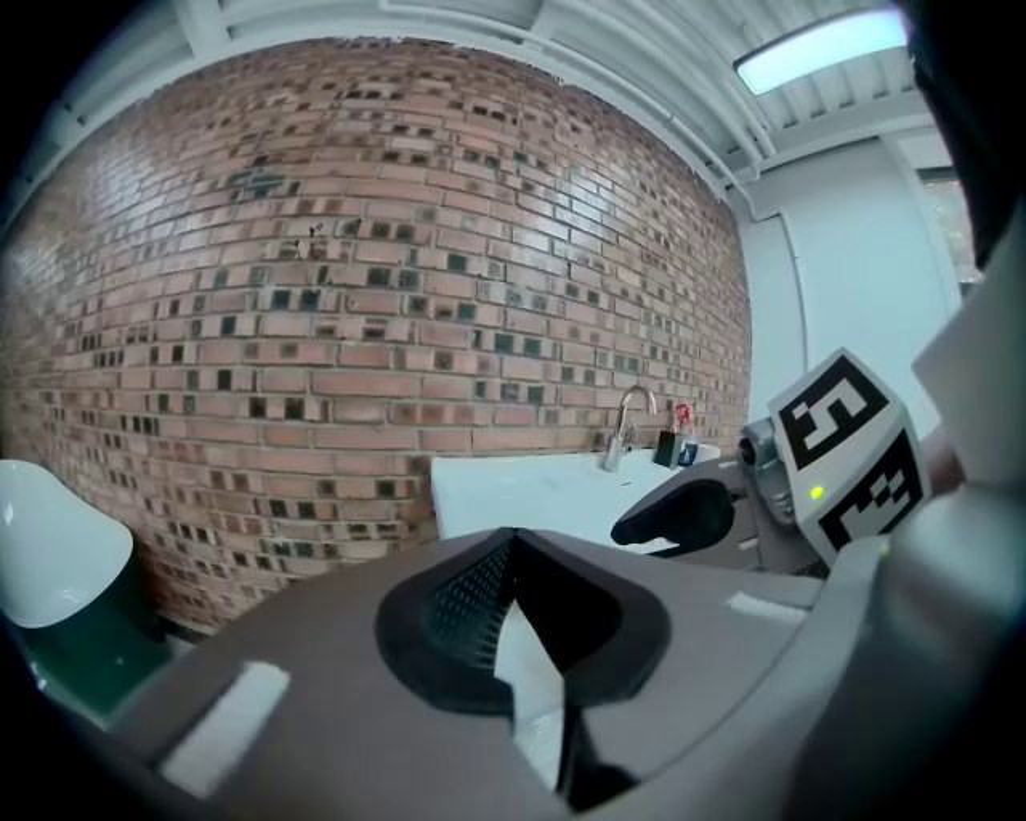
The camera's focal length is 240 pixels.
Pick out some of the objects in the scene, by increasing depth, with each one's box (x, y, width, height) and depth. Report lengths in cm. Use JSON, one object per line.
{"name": "white sink", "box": [431, 449, 250, 104], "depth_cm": 52.9}
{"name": "chrome faucet", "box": [601, 385, 56, 88], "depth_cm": 66.3}

